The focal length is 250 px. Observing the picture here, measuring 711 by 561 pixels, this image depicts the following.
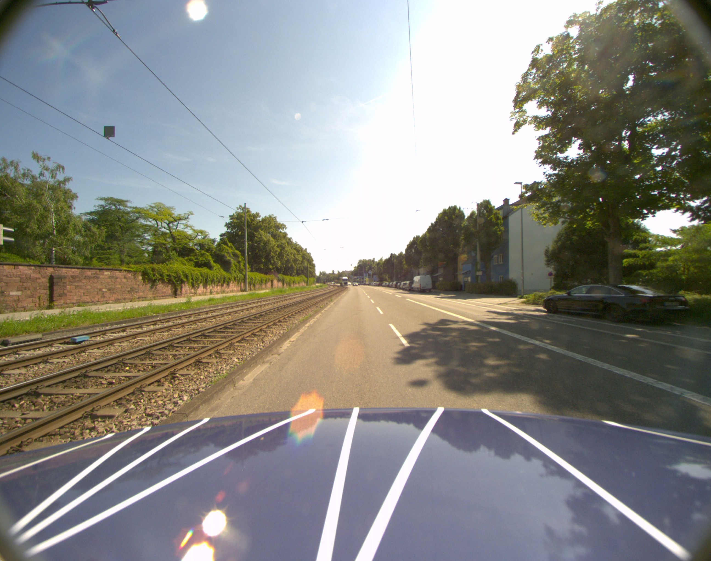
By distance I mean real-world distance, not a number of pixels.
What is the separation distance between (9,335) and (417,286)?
3872 centimetres

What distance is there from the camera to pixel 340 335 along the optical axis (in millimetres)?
7726

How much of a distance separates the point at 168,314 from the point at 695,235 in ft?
85.8

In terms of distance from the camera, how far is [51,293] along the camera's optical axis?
38.5 ft

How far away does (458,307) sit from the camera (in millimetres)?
15234

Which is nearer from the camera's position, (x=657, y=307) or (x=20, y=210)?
(x=657, y=307)

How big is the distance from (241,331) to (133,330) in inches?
143

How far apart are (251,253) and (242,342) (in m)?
45.6

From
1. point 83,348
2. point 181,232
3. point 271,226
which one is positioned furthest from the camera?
point 271,226

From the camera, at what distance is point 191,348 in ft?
21.8

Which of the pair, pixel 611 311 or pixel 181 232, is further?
pixel 181 232

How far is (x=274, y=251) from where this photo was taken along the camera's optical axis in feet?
157

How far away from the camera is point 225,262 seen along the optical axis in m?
28.2

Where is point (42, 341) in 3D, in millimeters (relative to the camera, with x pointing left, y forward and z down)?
(8545, 6784, 1569)

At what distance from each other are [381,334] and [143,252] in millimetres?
50987

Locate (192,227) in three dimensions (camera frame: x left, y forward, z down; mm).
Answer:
(25281, 38392, -8531)

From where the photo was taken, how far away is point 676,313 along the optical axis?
8.43 metres

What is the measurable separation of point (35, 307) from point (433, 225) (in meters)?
41.0

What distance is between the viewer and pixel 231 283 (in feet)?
96.0

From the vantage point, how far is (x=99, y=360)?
5.58m

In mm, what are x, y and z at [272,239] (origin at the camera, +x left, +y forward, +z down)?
(16952, 50228, -8933)

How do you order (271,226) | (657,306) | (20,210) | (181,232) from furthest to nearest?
(271,226)
(181,232)
(20,210)
(657,306)

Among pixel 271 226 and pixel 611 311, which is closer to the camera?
pixel 611 311
